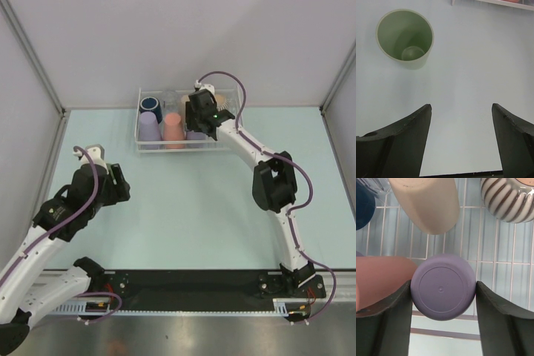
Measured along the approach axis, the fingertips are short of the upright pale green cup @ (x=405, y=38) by 19.9 cm.
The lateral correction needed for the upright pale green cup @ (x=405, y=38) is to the left.
